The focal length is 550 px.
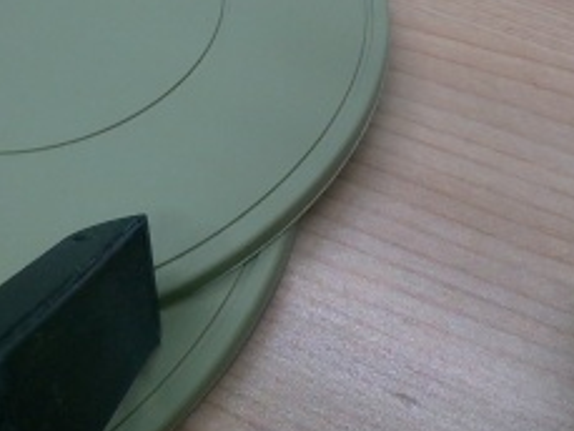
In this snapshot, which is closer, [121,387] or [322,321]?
[121,387]

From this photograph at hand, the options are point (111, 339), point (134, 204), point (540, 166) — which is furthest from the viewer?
point (540, 166)

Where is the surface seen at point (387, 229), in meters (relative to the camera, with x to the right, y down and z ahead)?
(0.022, 0.003, 0.115)

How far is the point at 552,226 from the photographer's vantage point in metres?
0.111

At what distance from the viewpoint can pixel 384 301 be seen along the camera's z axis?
0.108 meters

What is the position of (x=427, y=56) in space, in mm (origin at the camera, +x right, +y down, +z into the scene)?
(37, -41, 137)

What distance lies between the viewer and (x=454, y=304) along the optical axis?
0.348 ft

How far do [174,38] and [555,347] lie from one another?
0.098 metres

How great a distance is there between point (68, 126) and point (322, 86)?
47mm

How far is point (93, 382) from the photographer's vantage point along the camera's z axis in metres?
0.074

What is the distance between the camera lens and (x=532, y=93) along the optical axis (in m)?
0.128

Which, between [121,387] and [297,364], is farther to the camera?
[297,364]

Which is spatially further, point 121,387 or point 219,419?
point 219,419

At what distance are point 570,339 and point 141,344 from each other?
78mm

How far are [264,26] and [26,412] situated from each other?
86mm

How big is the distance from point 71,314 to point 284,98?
5.5 centimetres

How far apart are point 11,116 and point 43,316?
0.190ft

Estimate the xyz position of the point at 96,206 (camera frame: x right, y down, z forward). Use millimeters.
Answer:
(-32, -2, 98)

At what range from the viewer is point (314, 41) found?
0.111 metres

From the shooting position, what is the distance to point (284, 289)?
11.2cm

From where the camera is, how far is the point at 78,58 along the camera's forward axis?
114 millimetres

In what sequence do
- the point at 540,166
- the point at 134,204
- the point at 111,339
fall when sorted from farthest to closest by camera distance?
the point at 540,166, the point at 134,204, the point at 111,339

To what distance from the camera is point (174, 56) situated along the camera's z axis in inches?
4.41
